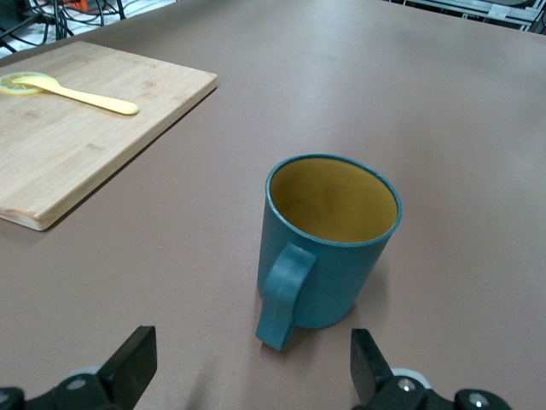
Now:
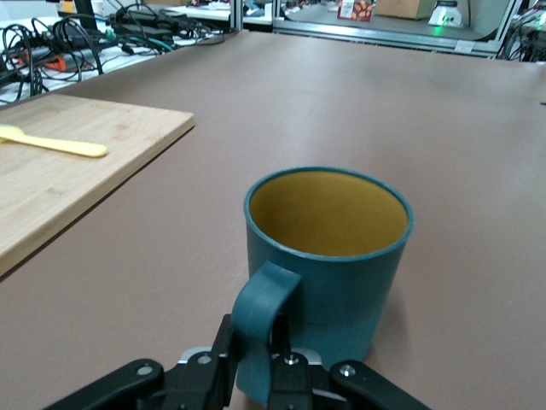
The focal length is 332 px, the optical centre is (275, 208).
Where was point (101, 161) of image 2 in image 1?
[133, 119]
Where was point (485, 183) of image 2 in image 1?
[486, 170]
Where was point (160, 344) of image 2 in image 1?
[192, 288]
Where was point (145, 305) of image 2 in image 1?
[178, 255]
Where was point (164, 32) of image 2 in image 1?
out of view
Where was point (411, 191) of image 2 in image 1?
[416, 172]
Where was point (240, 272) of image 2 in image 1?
[257, 235]
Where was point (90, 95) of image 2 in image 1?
[115, 44]
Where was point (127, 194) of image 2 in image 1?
[157, 153]
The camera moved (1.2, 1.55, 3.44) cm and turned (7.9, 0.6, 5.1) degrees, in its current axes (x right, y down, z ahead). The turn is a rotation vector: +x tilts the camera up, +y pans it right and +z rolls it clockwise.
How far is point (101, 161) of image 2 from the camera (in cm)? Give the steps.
In image 1: (133, 119)
Lens distortion: small
Without the rotation = (133, 119) rotated by (-7.9, -0.6, -5.1) degrees = (127, 179)
Disparity in x = 127 − 101 = 26 px
Pixels from centre = 127 − 275 = -148 px
Depth = (focal length × move right − pixels from centre × move ahead) / disparity = (332 × 1.2 − (-148) × 3.44) / 26 = (398.4 − (-509.12)) / 26 = 907.52 / 26 = 34.9 cm
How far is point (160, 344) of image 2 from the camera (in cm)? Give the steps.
In image 1: (192, 288)
Lens distortion: small
Without the rotation = (192, 288) rotated by (-7.9, -0.6, -5.1) degrees = (194, 346)
Disparity in x = 194 − 160 = 34 px
Pixels from centre = 194 − 275 = -81 px
Depth = (focal length × move right − pixels from centre × move ahead) / disparity = (332 × 1.2 − (-81) × 3.44) / 34 = (398.4 − (-278.64)) / 34 = 677.04 / 34 = 19.9 cm
